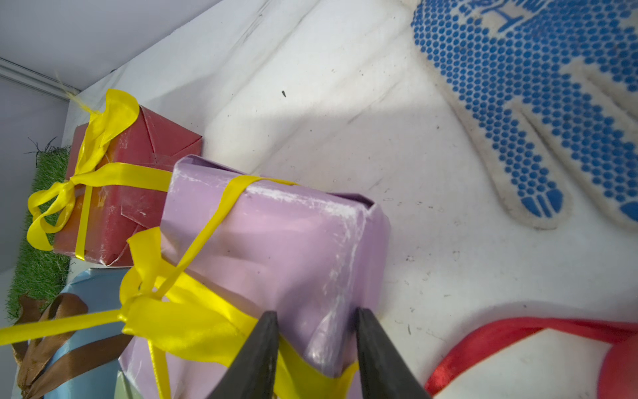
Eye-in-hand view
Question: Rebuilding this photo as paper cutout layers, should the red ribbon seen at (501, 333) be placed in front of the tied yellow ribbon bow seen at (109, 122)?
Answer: yes

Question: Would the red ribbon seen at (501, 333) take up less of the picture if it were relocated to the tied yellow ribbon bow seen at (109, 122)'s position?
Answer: yes

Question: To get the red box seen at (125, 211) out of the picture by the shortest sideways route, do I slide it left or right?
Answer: left

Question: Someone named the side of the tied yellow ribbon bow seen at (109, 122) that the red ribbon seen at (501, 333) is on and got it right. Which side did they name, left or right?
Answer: right

